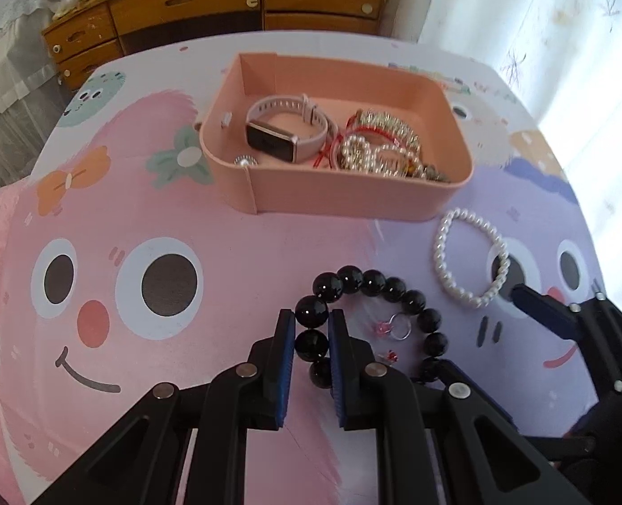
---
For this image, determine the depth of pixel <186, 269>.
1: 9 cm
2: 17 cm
2
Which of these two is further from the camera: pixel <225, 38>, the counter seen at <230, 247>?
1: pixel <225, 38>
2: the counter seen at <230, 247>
1
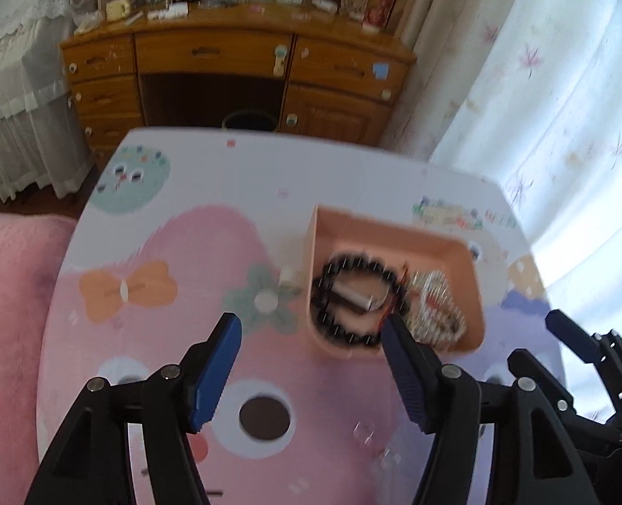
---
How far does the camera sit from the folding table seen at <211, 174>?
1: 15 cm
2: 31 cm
2
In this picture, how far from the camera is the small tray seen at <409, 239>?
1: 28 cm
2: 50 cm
1
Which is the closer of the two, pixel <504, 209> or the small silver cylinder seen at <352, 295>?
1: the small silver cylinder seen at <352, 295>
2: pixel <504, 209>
1
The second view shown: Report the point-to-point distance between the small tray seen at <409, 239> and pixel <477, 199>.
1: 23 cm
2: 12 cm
1
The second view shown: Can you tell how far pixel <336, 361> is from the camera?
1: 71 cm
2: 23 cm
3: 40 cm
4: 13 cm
2
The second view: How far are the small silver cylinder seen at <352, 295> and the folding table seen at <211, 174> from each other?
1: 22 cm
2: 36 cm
1
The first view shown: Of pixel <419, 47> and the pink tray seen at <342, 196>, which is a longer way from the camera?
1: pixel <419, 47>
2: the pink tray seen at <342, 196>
1
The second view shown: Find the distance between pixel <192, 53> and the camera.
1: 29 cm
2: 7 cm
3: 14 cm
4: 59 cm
4
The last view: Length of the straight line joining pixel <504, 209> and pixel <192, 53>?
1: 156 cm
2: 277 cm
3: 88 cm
3
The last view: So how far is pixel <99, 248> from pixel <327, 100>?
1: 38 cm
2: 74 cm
2
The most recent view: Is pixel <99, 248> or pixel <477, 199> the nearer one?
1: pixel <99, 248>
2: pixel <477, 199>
1
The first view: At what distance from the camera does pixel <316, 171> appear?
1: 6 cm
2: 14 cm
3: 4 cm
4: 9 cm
2
